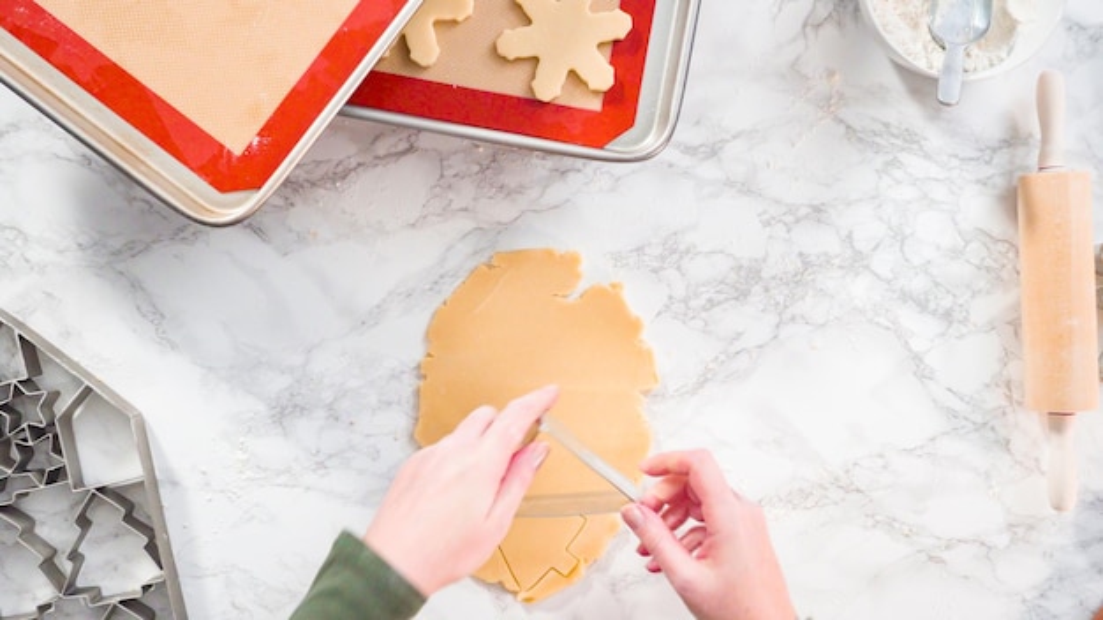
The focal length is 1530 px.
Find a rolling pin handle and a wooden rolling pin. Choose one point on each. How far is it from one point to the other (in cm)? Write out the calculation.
Rolling pin handle: at (1061, 462), depth ≈ 140.7 cm
Wooden rolling pin: at (1058, 293), depth ≈ 137.2 cm
Gap in the image plane ≈ 15.6 cm
Depth gap = 140.7 − 137.2 = 3.5 cm
Straight-line distance = √(gap in the image plane² + depth gap²) = √(15.6² + 3.5²) = 16.0 cm
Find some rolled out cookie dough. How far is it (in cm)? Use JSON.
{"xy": [527, 356], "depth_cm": 139.8}
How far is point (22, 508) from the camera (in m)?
1.41
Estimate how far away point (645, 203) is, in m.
1.42
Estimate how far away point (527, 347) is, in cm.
139.8
